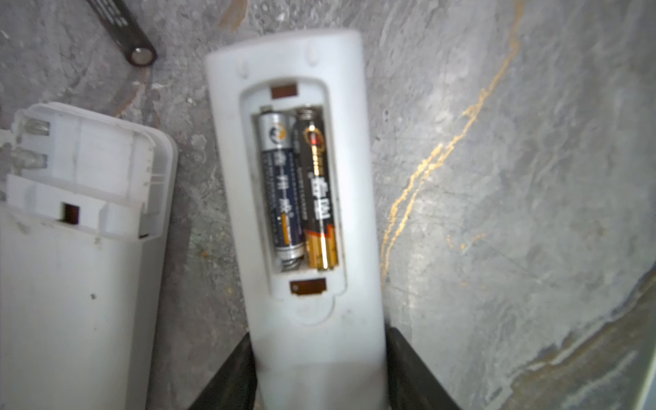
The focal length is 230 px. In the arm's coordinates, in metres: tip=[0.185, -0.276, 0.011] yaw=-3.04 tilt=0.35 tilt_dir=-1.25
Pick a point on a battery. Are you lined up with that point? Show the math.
Battery: at (308, 130)
Going straight down, the gripper lands at: (319, 338)
Error right in the image ~ -0.001 m
Error up in the image ~ 0.076 m
Image right, in the arm's axes = (cos(yaw), sin(yaw)) = (cos(-3.04), sin(-3.04)) = (-0.995, -0.101)
Image up, in the arm's axes = (-sin(yaw), cos(yaw)) = (0.101, -0.995)
Move = error right * image right + error up * image up = -0.001 * (-0.995, -0.101) + 0.076 * (0.101, -0.995) = (0.009, -0.076) m
New position = tip + move = (0.185, -0.276) + (0.009, -0.076) = (0.194, -0.352) m
Length of the move = sqrt(0.009**2 + (-0.076)**2) = 0.077 m
Lined up (within 0.02 m)? 0.077 >= 0.02, so no
